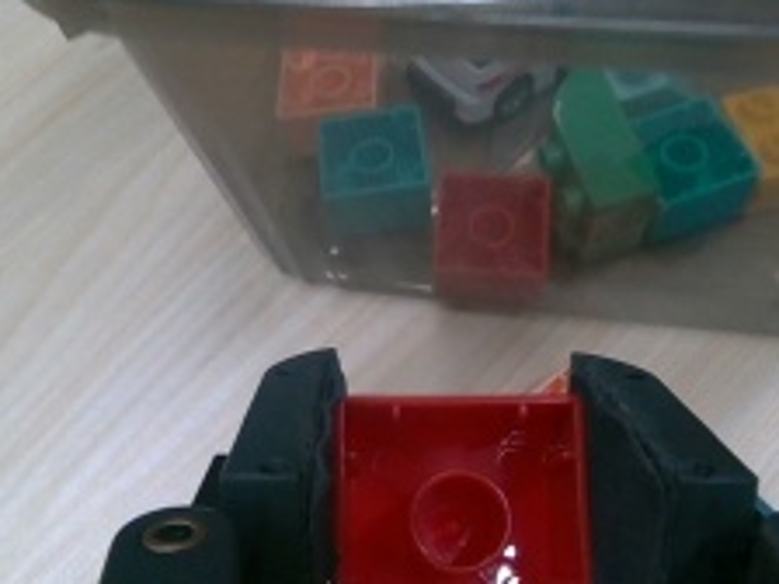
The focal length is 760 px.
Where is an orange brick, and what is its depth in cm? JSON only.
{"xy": [332, 78], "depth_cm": 15.0}
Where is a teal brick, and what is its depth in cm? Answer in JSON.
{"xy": [370, 144], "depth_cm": 16.7}
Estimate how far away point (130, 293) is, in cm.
24.7
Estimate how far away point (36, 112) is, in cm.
28.2
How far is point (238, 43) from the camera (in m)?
0.12
